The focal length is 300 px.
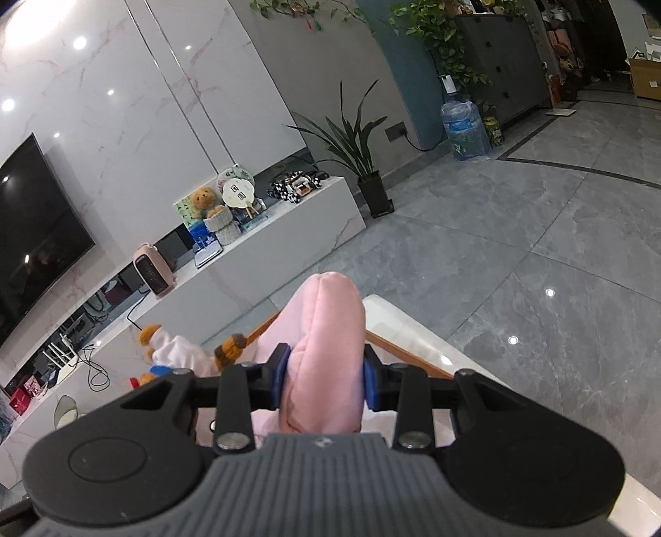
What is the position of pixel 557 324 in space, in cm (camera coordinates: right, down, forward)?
(63.7, 12.5, 66.7)

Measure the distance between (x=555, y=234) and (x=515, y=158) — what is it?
2.851 ft

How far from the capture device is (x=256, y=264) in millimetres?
1401

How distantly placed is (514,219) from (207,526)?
4.481ft

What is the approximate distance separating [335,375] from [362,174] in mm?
1591

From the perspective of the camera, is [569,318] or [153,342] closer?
[153,342]

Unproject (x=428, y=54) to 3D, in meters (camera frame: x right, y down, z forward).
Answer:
(0.729, -1.574, 1.668)

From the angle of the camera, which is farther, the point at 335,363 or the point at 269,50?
the point at 269,50

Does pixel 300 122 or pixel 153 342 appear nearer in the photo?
pixel 153 342

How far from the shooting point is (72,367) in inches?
45.26

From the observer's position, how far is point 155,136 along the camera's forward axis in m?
1.23

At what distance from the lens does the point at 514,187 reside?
127.8 centimetres

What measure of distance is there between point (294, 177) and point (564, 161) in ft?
4.99

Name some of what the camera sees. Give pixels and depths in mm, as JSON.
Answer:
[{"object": "plush dog", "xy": [177, 350], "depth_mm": 185}, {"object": "pink soft pouch", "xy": [324, 331], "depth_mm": 116}]

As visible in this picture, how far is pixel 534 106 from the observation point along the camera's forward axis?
79.96 inches

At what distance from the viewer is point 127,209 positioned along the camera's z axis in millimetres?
1280

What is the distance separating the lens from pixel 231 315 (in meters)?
1.42

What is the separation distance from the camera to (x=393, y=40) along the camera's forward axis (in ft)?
5.08
